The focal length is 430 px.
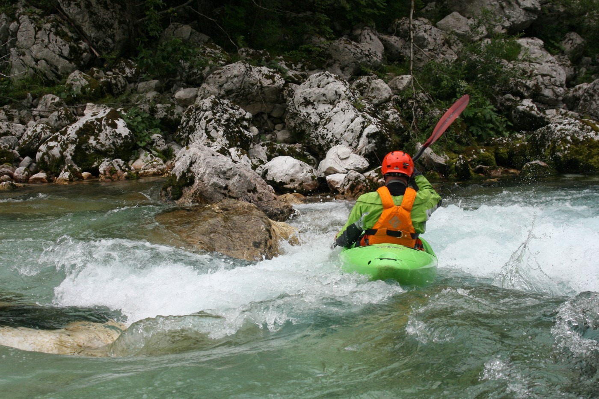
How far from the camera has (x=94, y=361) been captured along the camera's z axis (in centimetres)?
243

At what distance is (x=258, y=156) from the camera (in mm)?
9797

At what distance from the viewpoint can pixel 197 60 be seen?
1186 centimetres

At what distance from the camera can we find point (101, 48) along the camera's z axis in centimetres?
1278

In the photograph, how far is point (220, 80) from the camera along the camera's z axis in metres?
11.3

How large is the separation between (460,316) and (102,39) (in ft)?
43.8

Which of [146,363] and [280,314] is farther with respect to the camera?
[280,314]

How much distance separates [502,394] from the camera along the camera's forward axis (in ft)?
6.46

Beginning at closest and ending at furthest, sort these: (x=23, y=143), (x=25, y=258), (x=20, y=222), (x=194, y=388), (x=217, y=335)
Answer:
(x=194, y=388) → (x=217, y=335) → (x=25, y=258) → (x=20, y=222) → (x=23, y=143)

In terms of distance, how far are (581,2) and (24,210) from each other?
1938 centimetres

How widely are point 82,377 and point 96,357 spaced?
1.19ft

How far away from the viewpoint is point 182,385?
82.7 inches

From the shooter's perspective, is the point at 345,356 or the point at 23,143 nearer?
the point at 345,356

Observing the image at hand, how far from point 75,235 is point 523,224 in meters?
5.82

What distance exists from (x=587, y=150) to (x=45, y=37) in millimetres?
14309

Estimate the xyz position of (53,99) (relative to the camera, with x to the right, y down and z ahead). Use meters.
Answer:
(-6.40, -2.59, 11.18)

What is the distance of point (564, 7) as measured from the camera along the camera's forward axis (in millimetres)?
17016

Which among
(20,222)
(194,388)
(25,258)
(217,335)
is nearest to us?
(194,388)

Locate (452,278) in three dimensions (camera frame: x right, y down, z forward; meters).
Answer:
(1.47, 0.76, 4.13)

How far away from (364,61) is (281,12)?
3163 mm

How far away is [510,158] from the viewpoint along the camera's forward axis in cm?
1067

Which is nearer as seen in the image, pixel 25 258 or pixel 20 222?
pixel 25 258

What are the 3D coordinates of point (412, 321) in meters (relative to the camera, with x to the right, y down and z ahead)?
(0.72, 0.78, 2.75)
